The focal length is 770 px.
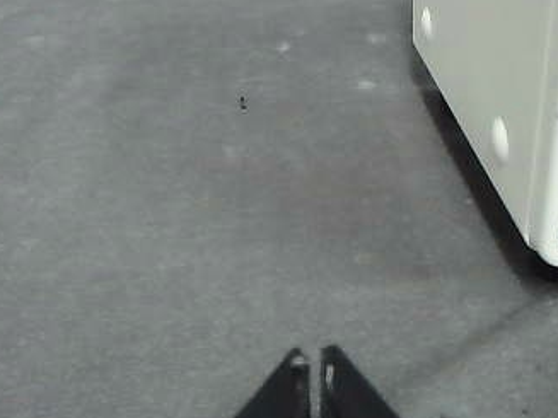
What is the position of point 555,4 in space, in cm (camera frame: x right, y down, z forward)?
(8.4, -6.3, 23.2)

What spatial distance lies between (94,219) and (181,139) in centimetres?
8.2

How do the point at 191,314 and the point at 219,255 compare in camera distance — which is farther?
the point at 219,255

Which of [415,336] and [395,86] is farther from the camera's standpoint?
[395,86]

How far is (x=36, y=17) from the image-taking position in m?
0.615

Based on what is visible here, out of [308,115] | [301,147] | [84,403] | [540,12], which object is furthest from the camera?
[308,115]

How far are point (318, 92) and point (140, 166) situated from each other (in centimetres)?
12.2

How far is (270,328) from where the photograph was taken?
30.2 centimetres

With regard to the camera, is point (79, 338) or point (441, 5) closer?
point (79, 338)

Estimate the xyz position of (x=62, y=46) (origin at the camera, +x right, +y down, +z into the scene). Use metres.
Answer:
(-0.154, -0.116, 0.559)

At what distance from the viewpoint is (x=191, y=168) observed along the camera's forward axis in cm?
40.7

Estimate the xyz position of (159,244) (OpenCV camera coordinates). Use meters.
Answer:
(-0.054, 0.016, 0.353)

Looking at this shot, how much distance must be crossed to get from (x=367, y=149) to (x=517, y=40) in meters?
0.151

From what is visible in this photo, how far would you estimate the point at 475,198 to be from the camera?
1.190 feet

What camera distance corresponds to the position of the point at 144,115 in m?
0.462

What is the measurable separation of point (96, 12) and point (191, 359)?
15.71 inches

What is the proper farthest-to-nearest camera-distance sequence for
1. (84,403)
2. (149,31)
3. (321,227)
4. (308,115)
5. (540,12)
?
(149,31) → (308,115) → (321,227) → (84,403) → (540,12)

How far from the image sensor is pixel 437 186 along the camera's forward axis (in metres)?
0.374

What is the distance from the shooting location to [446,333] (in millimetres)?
291

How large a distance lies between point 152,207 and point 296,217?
71mm

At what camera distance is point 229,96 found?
0.474 m

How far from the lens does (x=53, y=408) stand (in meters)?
0.279

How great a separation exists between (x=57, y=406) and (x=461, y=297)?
0.156 metres
